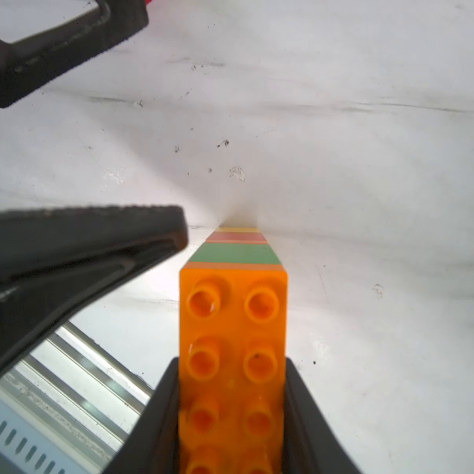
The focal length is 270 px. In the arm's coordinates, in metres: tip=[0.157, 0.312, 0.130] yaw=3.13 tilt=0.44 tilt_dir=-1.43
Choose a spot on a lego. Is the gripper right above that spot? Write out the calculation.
Lego: at (232, 313)
Going straight down, the gripper lands at: (231, 378)
Error right in the picture ≈ 0.001 m
Error up in the picture ≈ 0.028 m
Picture right, in the arm's axes = (cos(yaw), sin(yaw)) = (cos(3.13), sin(3.13)) = (-1.000, 0.012)
Picture up, in the arm's axes = (-sin(yaw), cos(yaw)) = (-0.012, -1.000)
Move = error right × picture right + error up × picture up = 0.001 × (-1.000, 0.012) + 0.028 × (-0.012, -1.000) = (-0.001, -0.028) m
New position = tip + move = (0.157, 0.312) + (-0.001, -0.028) = (0.156, 0.284) m
Length of the move = √((-0.001)² + (-0.028)²) = 0.028 m
Lined up (within 0.02 m)? 0.028 ≥ 0.02, so no
